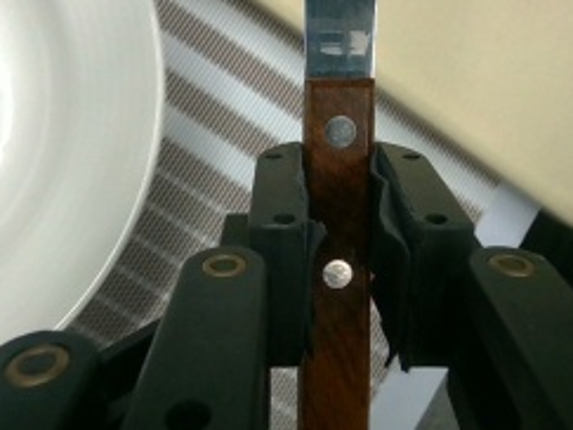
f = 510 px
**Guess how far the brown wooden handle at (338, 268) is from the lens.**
3.8 inches

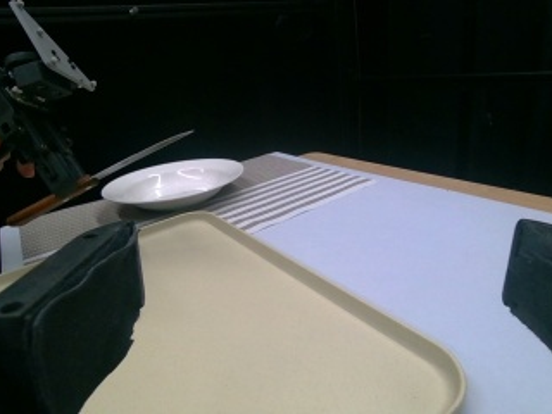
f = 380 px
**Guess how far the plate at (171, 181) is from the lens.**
25.0 inches

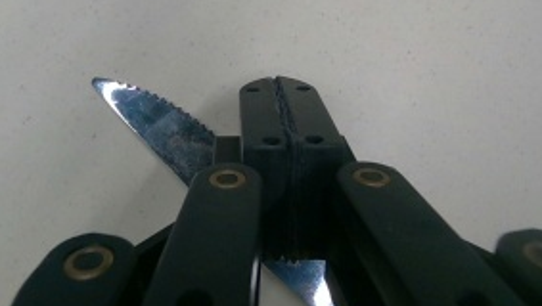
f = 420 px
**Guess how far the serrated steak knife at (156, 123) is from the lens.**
4.2 inches

